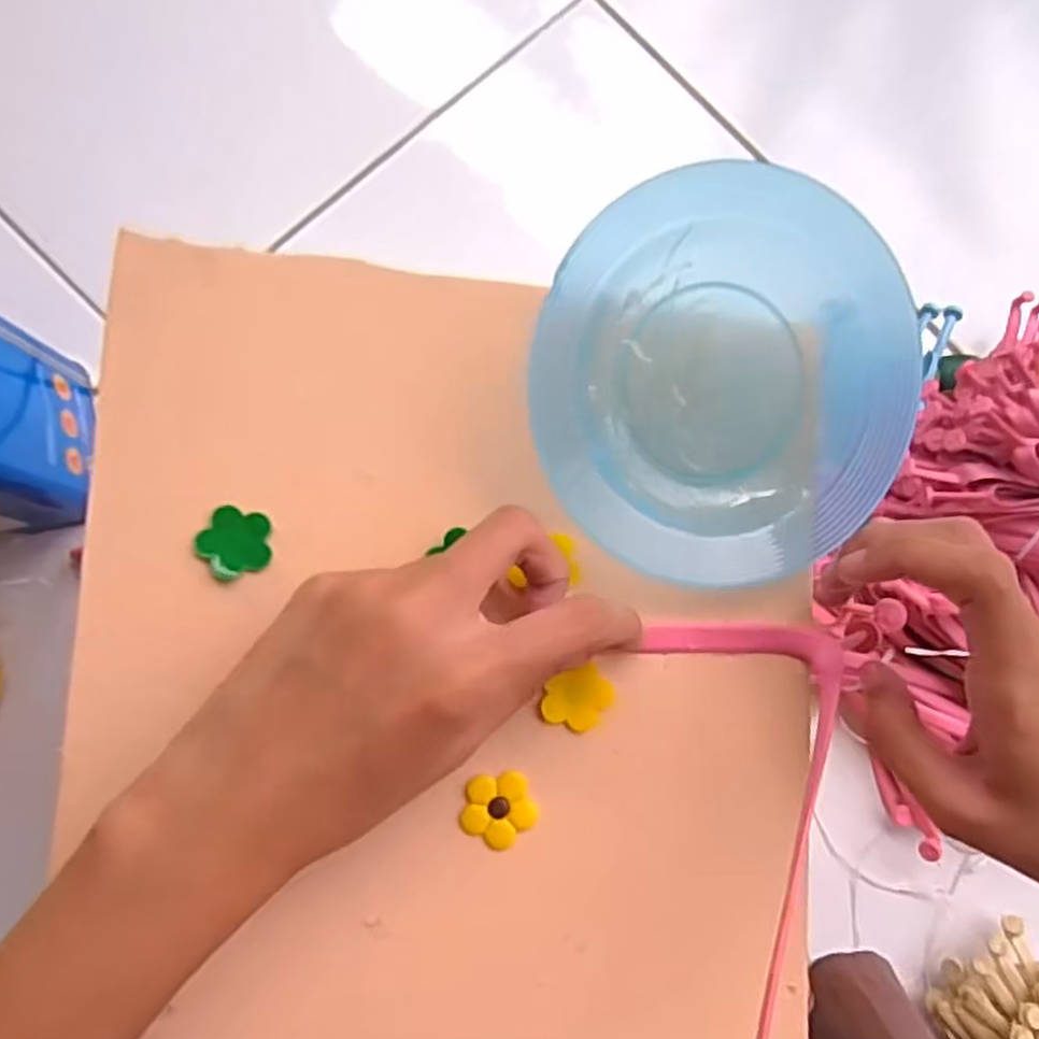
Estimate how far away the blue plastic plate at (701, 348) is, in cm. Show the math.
Opposite edges: (726, 161), (726, 588)
Physical size ≈ 14.1 cm
Size in the image = 588 − 161 = 427 px
Focal length ≈ 810 px
Depth = focal length × physical size ÷ size in the image = 810 × 14.1 ÷ 427 = 26.7 cm
